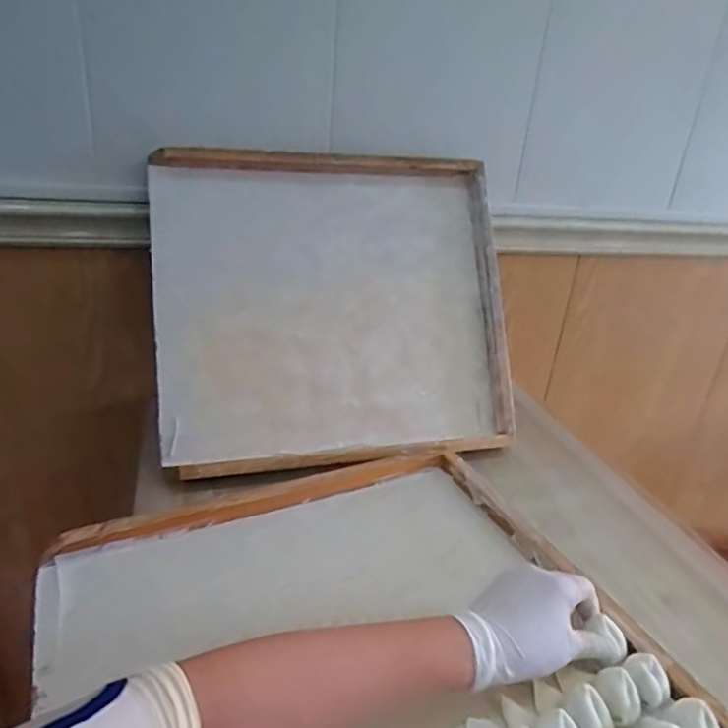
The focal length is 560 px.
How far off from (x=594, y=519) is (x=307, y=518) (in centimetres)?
34.6

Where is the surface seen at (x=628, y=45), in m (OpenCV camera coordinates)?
(0.409, -0.492, 0.871)

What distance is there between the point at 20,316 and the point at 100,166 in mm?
251

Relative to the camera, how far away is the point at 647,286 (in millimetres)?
1026

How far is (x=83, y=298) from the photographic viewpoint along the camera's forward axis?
2.632ft

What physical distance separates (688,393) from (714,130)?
1.681 feet

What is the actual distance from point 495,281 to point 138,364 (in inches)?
21.17

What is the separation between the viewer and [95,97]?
1.725 ft

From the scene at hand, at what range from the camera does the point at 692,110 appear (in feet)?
3.022

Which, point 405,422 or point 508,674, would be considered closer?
point 508,674

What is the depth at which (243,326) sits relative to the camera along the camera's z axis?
0.710 metres

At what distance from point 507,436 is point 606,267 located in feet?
1.385

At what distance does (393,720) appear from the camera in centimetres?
39.1

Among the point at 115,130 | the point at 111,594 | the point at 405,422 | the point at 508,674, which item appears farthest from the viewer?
the point at 405,422

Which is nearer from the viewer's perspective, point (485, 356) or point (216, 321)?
point (216, 321)

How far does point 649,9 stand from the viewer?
0.855 meters

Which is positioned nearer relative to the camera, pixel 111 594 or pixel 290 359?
pixel 111 594

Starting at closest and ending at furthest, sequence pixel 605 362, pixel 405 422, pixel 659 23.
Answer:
1. pixel 405 422
2. pixel 659 23
3. pixel 605 362

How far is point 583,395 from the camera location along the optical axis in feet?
3.526

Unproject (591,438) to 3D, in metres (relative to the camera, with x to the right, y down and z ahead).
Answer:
(0.448, 0.146, 1.107)

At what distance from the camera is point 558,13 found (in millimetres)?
814

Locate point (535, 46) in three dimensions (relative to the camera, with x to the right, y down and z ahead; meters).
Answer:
(0.251, -0.464, 0.823)

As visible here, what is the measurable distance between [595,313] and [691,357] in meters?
0.274
